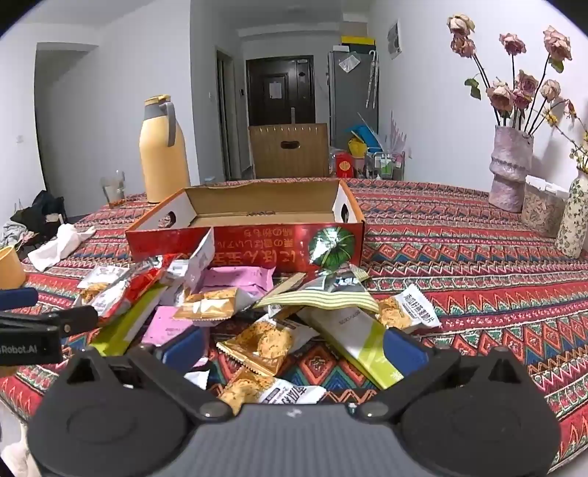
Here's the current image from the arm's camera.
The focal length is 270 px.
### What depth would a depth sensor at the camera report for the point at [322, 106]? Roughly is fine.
about 4.2 m

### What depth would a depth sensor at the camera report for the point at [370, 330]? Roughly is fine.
about 0.2 m

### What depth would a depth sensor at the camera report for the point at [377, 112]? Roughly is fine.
about 2.7 m

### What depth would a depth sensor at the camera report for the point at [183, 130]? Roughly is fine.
about 2.5 m

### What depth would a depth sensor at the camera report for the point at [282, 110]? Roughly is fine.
about 4.3 m

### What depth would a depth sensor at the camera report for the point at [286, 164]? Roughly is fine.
about 1.3 m

